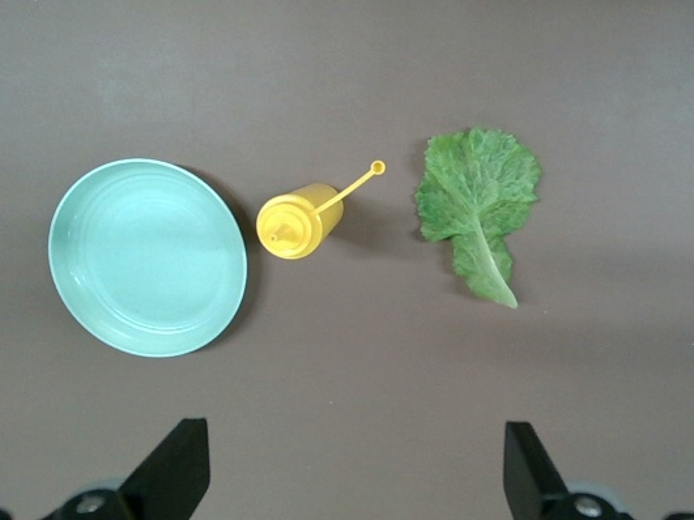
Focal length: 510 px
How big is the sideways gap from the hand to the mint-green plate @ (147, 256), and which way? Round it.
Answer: left: 24 cm
